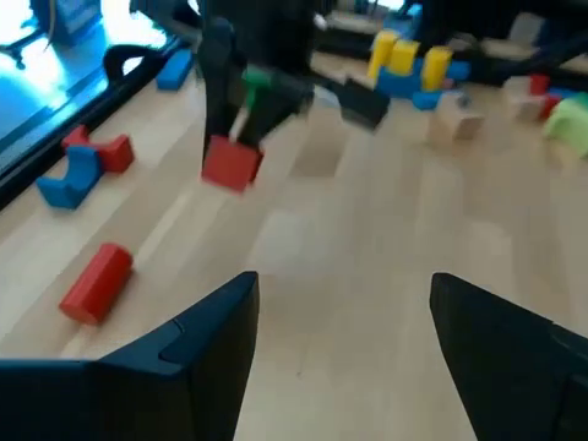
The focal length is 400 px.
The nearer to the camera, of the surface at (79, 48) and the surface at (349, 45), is the surface at (349, 45).
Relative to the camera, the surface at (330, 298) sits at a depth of 326 mm.
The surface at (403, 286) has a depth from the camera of 338 mm.
